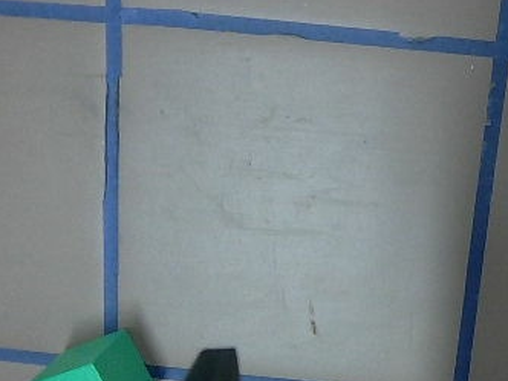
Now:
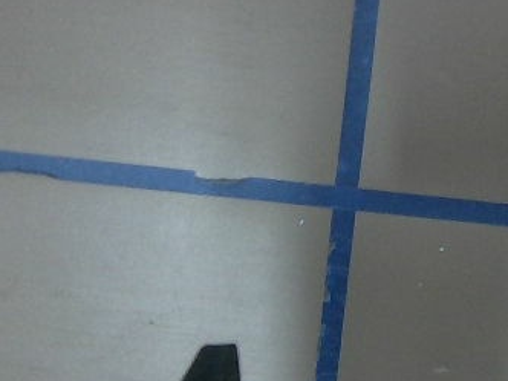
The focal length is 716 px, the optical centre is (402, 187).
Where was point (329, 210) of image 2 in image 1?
[491, 59]
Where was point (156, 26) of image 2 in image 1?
out of view
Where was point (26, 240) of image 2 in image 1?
[282, 83]
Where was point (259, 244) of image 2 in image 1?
[441, 83]
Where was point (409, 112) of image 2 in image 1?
out of view
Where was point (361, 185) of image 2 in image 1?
out of view
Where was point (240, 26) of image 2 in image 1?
out of view
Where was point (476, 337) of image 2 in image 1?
out of view
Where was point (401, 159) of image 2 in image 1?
out of view
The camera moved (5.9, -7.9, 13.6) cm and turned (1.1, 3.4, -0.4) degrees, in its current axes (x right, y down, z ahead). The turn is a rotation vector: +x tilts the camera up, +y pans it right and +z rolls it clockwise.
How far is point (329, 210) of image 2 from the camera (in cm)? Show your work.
In image 1: (491, 59)
Lens distortion: small
Without the rotation = (491, 59) rotated by (-1.1, -3.4, 0.4) degrees = (449, 74)
Shift in y = 74 - 210 = -136 px
Pixels from centre = 74 - 187 = -113 px
Depth = (focal length · move down - pixels from centre · move ahead) / shift = (716 · (-7.9) - (-113) · 13.6) / (-136) = (-5656.4 - (-1536.8)) / (-136) = -4119.6 / (-136) = 30.3 cm
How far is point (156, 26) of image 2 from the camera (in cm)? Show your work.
In image 1: out of view, so can't triangulate
Estimated depth ≈ 28.4 cm
